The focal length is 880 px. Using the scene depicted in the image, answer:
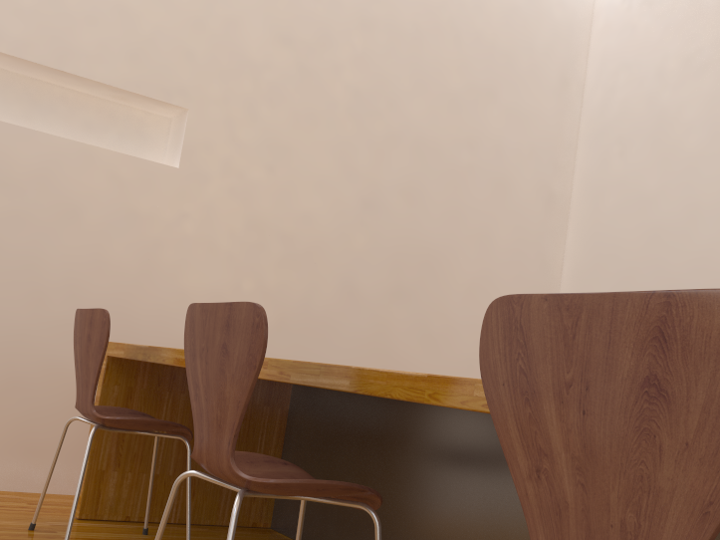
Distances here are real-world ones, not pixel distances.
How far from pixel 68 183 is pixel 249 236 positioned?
80 cm

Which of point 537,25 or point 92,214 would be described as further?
point 537,25

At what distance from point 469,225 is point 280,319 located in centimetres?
118

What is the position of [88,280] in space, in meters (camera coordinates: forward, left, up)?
(3.55, 1.09, -0.04)

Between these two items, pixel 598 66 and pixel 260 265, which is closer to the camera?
pixel 260 265

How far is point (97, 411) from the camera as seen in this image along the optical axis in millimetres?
2790

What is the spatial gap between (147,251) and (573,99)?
2596mm

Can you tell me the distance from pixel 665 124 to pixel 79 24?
2811 mm

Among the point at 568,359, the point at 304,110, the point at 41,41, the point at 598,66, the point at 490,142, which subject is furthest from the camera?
the point at 598,66

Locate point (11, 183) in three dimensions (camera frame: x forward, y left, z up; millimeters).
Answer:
(3418, 1334, 329)

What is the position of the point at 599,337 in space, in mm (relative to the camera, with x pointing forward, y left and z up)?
(816, -222, -63)

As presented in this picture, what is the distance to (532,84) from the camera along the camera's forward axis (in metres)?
4.81

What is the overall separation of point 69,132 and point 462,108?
1.94 m

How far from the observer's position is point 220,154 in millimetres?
3862

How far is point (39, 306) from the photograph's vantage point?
3450 mm

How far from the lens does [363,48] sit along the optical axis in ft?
14.0

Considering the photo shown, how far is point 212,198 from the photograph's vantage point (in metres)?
3.84

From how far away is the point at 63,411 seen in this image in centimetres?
348

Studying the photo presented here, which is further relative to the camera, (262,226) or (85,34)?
(262,226)

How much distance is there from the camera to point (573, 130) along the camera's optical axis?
495 cm

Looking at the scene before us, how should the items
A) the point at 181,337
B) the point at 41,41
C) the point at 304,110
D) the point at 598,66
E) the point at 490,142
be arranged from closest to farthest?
the point at 41,41, the point at 181,337, the point at 304,110, the point at 490,142, the point at 598,66

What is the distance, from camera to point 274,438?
11.1 ft

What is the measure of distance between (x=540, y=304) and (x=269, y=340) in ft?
10.2
